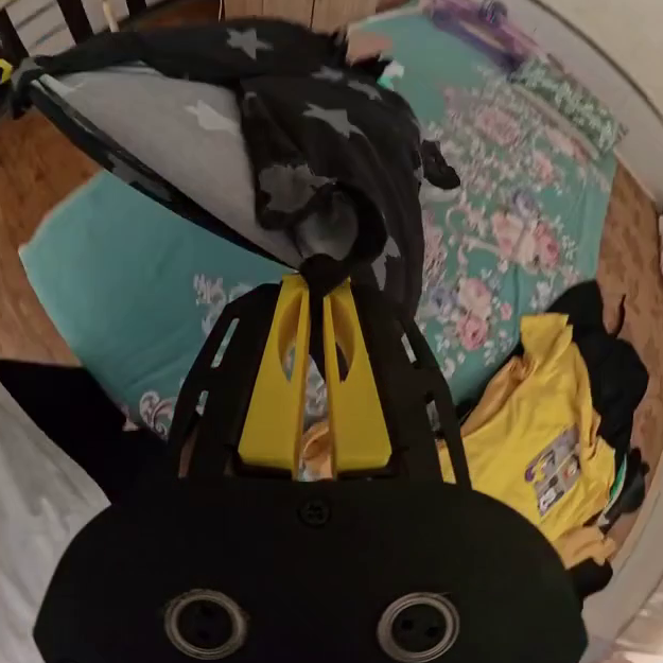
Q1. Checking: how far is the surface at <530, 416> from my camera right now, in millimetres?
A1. 644 mm

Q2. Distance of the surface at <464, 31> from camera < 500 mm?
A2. no

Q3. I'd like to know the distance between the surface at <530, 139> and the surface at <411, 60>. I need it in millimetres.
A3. 603 mm

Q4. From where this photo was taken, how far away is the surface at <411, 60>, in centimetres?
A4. 87.0 cm

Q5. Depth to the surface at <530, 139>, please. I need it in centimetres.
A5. 89.7 cm

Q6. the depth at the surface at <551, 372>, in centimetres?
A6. 69.0 cm

